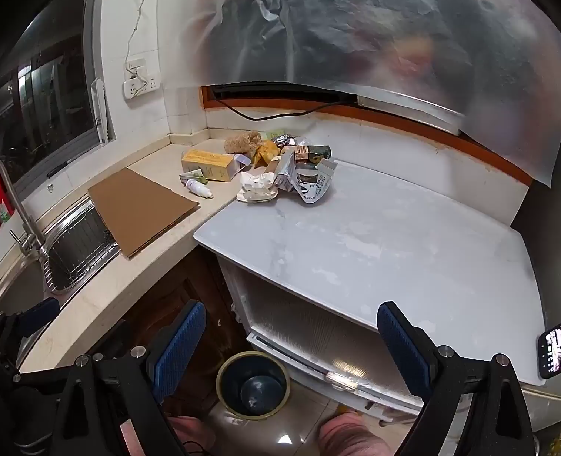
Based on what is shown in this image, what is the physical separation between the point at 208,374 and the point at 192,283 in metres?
0.386

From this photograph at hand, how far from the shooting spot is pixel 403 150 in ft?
1.446

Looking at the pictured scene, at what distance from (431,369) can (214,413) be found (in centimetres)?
93.9

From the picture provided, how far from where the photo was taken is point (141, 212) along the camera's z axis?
397mm

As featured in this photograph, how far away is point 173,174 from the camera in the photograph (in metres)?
0.539

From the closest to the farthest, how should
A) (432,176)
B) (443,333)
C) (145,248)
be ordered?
(443,333)
(145,248)
(432,176)

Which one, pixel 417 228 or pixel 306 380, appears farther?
pixel 306 380

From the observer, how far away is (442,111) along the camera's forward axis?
12.35 inches

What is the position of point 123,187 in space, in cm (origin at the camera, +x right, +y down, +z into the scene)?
(-42.8, -11.8, 51.1)

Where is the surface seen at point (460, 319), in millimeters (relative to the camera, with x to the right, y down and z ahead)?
(229, 112, 207)

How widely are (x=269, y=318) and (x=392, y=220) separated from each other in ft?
1.003

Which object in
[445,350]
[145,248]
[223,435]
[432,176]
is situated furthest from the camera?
[223,435]

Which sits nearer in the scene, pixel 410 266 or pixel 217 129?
pixel 410 266

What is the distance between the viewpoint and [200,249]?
0.401 metres

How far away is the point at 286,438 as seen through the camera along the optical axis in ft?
1.863

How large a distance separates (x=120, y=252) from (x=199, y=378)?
1.511 ft

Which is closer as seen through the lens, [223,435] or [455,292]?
[455,292]

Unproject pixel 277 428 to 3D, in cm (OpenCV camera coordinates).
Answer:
(-2.2, 73.5, 60.1)

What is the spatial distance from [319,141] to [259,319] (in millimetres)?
457

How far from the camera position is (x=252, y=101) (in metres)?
0.587

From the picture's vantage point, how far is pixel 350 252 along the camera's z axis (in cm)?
30.7

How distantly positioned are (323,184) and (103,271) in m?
0.406

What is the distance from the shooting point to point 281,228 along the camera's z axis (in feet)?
1.157
